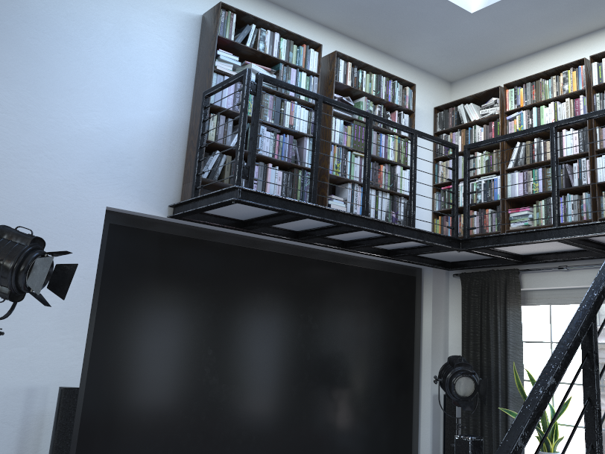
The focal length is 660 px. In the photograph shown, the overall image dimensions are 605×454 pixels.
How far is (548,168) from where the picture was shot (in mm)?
5750

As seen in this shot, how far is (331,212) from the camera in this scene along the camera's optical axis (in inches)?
187

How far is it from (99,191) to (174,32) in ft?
4.72

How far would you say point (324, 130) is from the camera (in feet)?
18.9

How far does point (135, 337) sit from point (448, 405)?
10.0 feet

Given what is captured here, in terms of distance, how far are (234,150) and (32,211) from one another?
59.5 inches

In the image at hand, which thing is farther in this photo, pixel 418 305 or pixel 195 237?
pixel 418 305

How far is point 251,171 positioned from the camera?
14.3ft

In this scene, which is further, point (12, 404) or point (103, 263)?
point (103, 263)

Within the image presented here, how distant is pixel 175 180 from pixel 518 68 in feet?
12.1

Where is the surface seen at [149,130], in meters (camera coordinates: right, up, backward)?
(-1.15, 0.73, -4.97)

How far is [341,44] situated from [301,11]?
561 millimetres

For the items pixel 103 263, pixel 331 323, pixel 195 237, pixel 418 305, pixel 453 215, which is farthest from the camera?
pixel 418 305

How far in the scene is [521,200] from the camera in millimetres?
6048

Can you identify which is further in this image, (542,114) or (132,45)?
(542,114)

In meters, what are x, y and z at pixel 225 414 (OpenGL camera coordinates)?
(-0.59, -1.44, -5.23)

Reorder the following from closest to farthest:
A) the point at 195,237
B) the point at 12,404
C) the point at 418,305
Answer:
the point at 12,404
the point at 195,237
the point at 418,305

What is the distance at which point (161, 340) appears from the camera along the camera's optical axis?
498cm

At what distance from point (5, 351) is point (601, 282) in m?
3.70

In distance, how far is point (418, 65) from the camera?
22.5 ft

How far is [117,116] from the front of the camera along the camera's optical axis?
4825 millimetres

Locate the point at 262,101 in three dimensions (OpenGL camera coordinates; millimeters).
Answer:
(-322, 1011, -5293)

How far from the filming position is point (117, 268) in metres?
4.84
